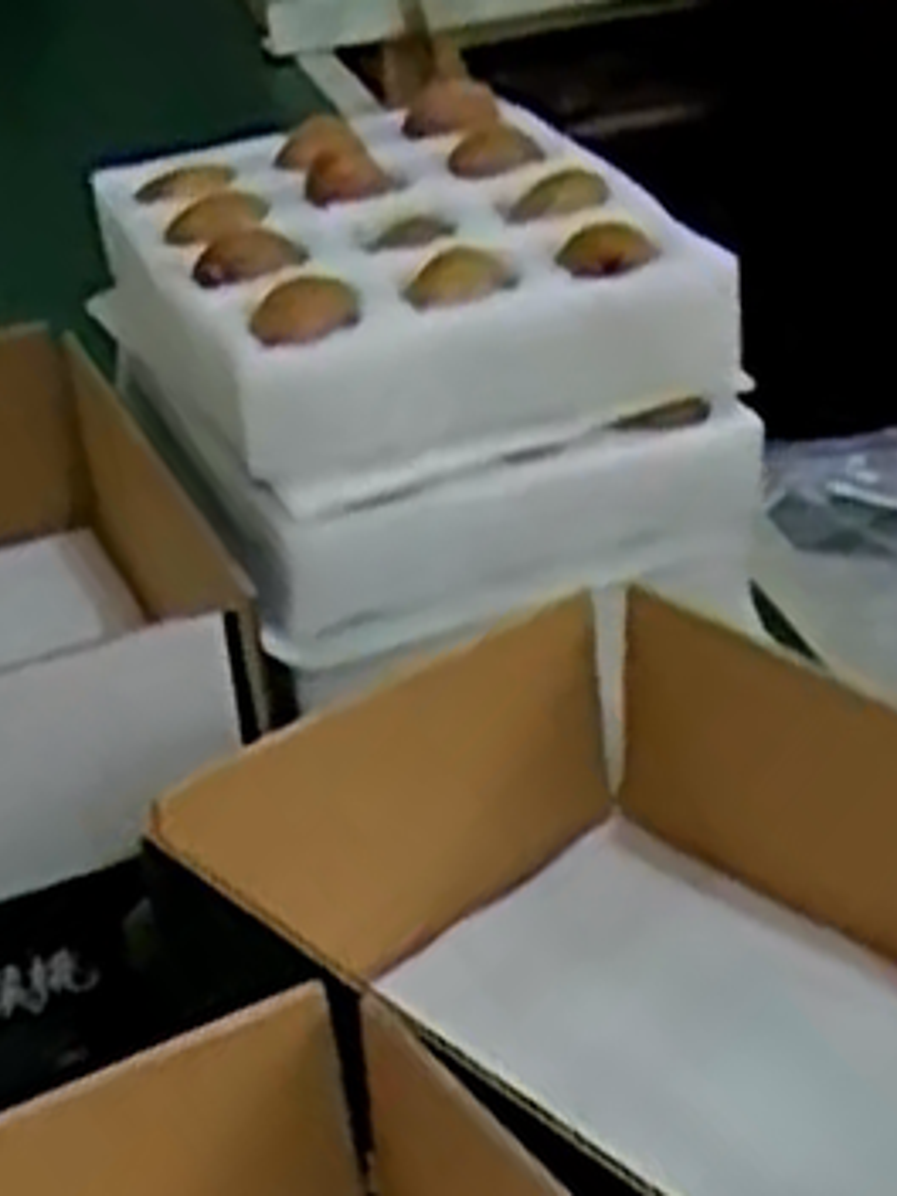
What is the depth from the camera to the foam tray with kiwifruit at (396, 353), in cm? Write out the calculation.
Edges: (143, 362), (718, 243)
Real size across the view ≈ 26.4 cm
Apparent size = √((718 - 143)² + (362 - 243)²) = 587 px
Focal length ≈ 2230 px
Depth = focal length · real size / apparent size = 2230 · 26.4 / 587 = 100.3 cm
